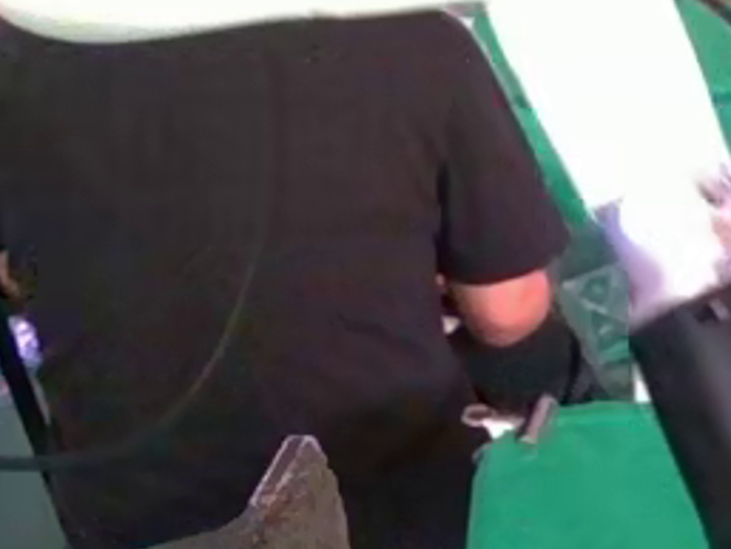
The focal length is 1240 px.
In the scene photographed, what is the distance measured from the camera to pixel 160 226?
896 millimetres

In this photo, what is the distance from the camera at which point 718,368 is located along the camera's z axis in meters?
0.37

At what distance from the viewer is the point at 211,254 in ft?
2.96

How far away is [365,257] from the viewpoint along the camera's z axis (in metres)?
0.91

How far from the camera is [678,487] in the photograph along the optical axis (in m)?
0.79

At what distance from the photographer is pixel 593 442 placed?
0.85m

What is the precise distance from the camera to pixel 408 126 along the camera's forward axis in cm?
89.3

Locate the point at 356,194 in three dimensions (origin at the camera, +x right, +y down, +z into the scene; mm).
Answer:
(-2, -54, 897)

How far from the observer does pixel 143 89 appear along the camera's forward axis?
2.845 ft

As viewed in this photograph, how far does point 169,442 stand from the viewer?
0.96 meters
